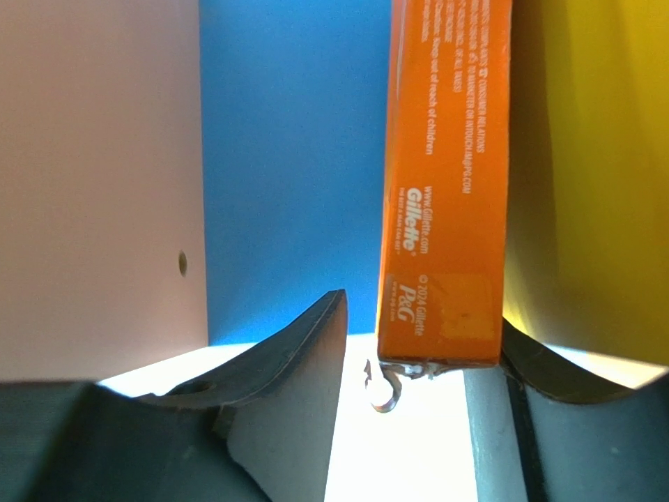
Determine the left-right offset of the orange pack at (443, 178) from the fingertips. Measure in cm. Round it.
Right 1 cm
